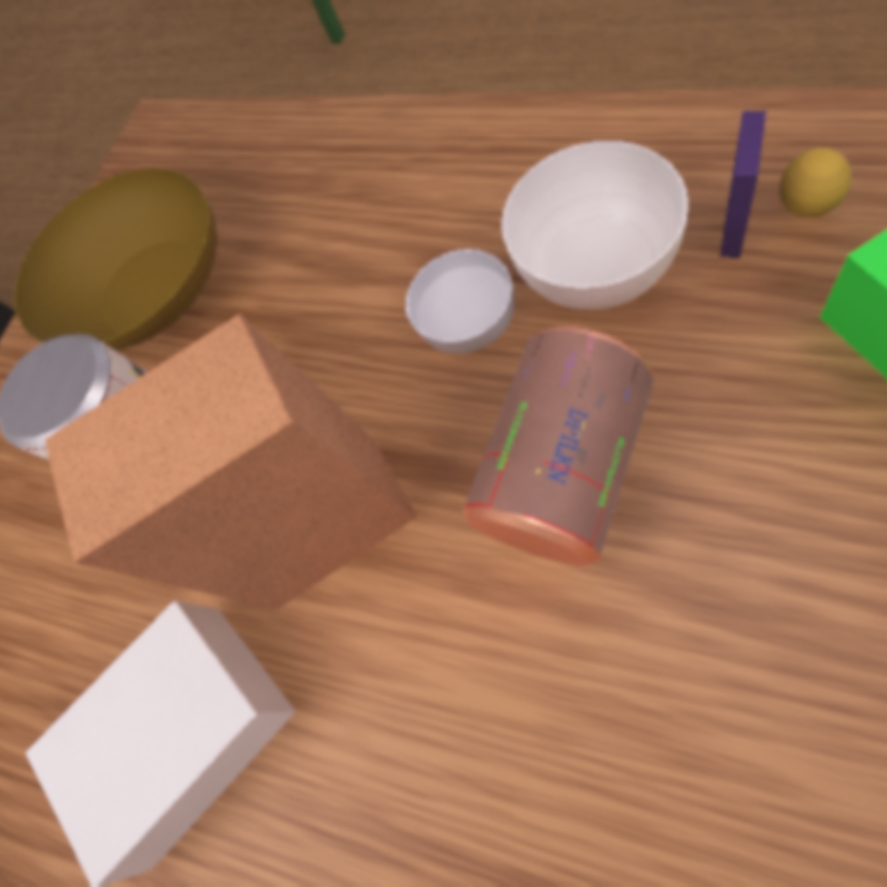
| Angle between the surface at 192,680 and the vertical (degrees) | 90 |
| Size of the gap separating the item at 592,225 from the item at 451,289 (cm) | 1.2 |
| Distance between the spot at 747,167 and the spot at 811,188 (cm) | 6.0 |
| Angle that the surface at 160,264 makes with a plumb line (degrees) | 90 |
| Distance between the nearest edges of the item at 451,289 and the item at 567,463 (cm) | 4.6 |
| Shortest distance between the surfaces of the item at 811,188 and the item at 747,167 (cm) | 1.6 |
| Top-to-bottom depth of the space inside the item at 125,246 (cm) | 4.2 |
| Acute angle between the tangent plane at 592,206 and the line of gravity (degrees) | 39 |
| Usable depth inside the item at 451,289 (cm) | 1.5 |
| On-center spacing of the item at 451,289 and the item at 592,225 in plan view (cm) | 9.5 |
